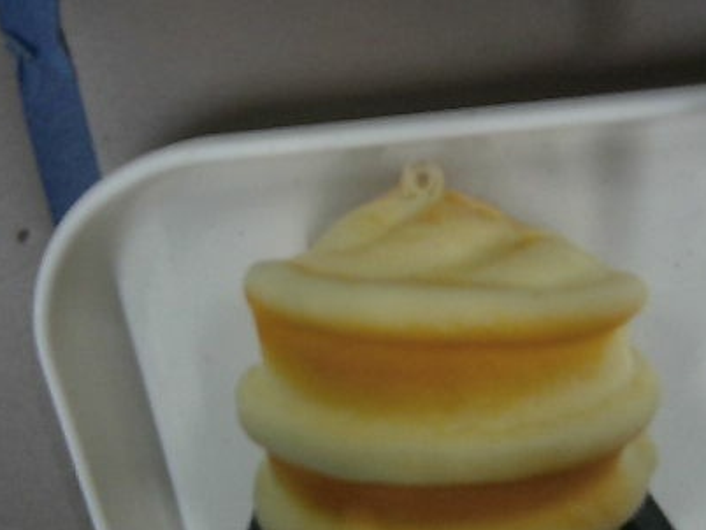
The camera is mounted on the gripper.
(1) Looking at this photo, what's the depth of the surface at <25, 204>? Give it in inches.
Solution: 5.6 in
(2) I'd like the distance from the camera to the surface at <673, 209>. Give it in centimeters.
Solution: 13.3 cm
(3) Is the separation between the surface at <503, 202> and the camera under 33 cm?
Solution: Yes
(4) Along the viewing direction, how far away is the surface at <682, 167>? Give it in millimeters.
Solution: 130 mm
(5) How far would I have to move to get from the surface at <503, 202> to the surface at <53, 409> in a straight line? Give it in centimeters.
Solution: 9.3 cm
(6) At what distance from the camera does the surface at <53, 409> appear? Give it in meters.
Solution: 0.158 m
